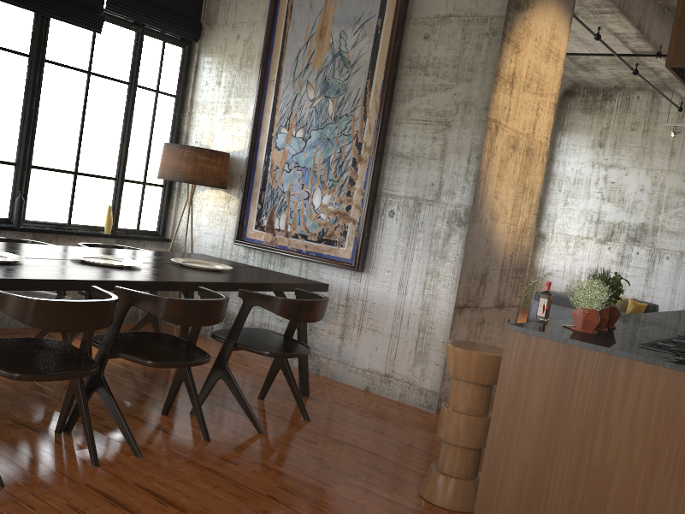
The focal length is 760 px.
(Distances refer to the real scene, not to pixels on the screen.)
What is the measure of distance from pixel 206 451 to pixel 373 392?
261 cm

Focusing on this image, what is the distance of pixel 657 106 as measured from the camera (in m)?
16.5

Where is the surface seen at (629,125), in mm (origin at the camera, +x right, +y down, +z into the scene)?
(6244, -2866, 16840)

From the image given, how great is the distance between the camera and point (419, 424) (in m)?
6.35

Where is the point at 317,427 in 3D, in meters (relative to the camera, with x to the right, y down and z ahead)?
(-0.19, 1.30, 5.78)

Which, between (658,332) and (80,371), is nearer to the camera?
(80,371)

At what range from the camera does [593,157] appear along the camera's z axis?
17.3 meters

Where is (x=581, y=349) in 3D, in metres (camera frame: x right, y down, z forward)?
(1.08, 0.42, 3.46)

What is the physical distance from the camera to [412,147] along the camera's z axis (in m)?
7.03

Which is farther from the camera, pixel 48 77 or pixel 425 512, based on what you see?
pixel 48 77

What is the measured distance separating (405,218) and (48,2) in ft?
12.9

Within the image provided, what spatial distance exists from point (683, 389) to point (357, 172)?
448 centimetres

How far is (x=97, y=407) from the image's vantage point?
5.33 meters

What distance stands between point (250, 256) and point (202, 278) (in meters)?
2.55

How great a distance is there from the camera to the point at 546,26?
729 cm

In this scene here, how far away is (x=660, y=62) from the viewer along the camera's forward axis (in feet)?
39.5

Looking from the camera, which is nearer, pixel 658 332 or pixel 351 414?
pixel 658 332

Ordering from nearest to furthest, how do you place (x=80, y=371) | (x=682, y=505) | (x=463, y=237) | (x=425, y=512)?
(x=682, y=505) < (x=80, y=371) < (x=425, y=512) < (x=463, y=237)

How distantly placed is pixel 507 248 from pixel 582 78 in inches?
423

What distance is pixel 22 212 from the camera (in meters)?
7.17

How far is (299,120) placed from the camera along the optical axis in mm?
7726

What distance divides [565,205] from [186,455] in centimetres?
1443

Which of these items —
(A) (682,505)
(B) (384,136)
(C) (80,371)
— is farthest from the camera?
(B) (384,136)
